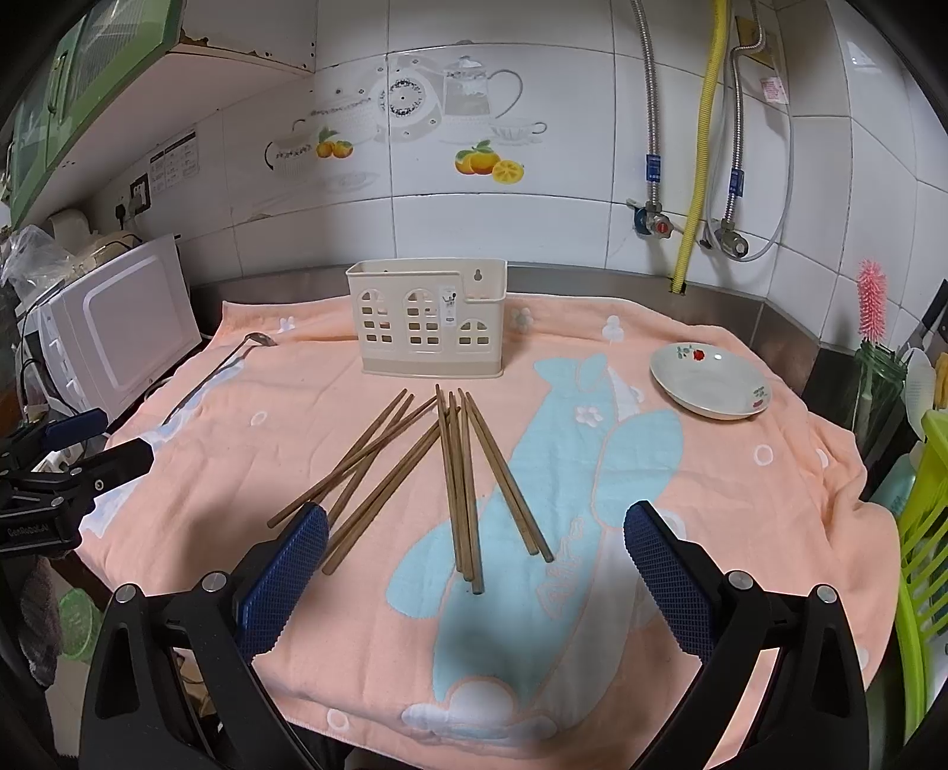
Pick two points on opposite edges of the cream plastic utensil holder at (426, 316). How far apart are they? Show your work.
Real span ≈ 15.6 cm
Edge pixels: (426, 259), (426, 377)
Span in the image = 377 - 259 = 118 px
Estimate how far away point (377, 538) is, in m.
0.28
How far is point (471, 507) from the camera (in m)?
0.30
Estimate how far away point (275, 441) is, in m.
0.37
